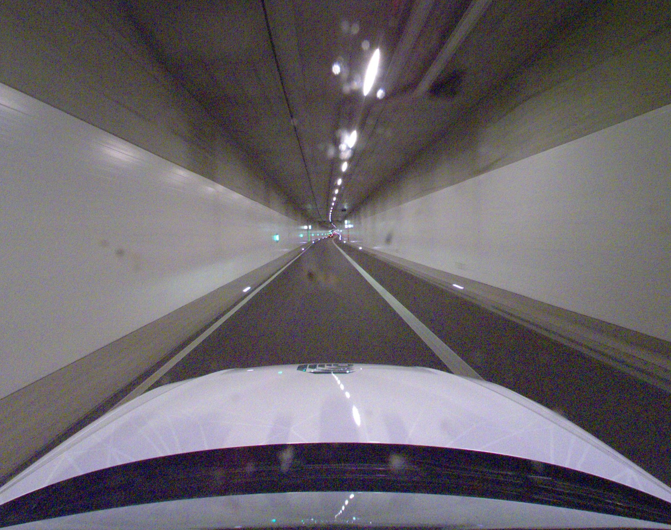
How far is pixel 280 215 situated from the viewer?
2457 cm

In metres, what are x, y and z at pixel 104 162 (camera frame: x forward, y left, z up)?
(4.68, 3.31, 1.45)

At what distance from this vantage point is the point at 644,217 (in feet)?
16.2

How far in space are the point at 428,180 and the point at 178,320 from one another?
1141 centimetres

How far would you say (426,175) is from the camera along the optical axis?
47.7 ft

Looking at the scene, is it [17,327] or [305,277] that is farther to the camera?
[305,277]

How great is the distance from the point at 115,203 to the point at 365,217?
3268 centimetres

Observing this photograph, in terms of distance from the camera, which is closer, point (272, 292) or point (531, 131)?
point (531, 131)

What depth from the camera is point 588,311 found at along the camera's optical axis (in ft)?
20.2

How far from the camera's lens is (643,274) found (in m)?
5.07

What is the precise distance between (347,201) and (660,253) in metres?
34.0

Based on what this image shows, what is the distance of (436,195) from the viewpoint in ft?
44.1

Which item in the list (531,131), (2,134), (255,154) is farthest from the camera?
(255,154)

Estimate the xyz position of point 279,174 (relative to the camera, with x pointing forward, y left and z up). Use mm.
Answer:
(19219, 3242, 5151)

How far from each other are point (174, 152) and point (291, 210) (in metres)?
26.2

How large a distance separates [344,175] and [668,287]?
17.2 meters

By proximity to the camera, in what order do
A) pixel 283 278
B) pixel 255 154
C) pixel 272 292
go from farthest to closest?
pixel 255 154, pixel 283 278, pixel 272 292

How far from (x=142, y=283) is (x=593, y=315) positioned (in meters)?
7.57

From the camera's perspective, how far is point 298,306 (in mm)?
7267

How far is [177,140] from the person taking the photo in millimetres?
7144

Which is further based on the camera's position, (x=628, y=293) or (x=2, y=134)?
(x=628, y=293)

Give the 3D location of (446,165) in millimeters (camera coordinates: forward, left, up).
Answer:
(12069, -3878, 3472)

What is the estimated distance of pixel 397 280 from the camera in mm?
10985
